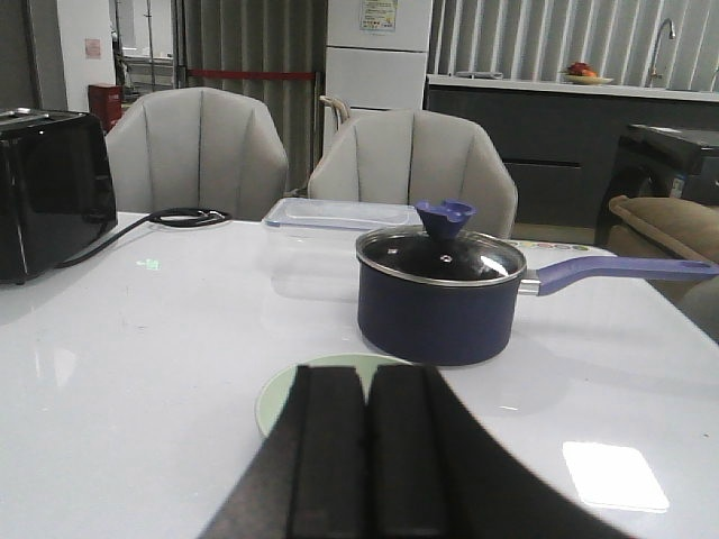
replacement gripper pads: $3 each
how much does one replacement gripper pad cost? $3
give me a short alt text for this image A lidded pot and a plate on a table with two padded chairs behind it.
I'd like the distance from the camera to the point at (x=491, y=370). 0.531 meters
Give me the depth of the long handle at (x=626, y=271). 0.541 meters
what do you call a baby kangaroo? A joey
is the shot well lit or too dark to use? It's well lit, with a bright tabletop and some reflections on it.
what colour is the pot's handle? Purple
